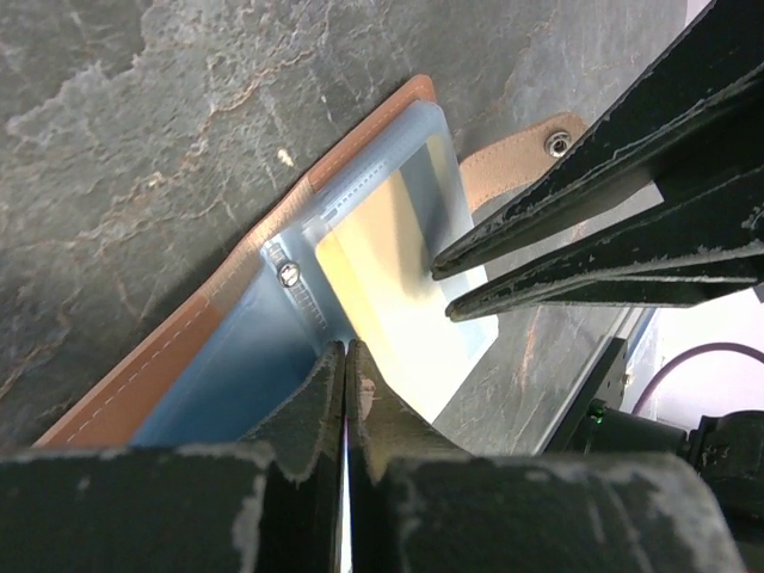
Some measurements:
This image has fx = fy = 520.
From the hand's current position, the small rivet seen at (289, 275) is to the left.
